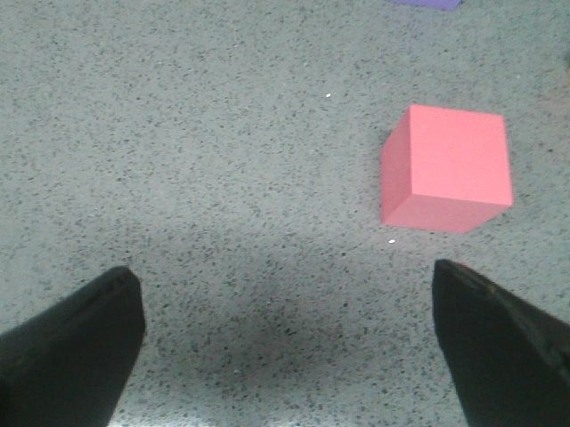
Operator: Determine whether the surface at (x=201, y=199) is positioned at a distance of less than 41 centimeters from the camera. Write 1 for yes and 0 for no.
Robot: 1
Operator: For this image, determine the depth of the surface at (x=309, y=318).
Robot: About 27.8 centimeters.
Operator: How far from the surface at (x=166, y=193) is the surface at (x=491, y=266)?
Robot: About 22.9 centimeters.
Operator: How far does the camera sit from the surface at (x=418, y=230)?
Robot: About 30.7 centimeters.
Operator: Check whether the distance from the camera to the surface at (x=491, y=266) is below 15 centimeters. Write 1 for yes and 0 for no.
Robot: 0
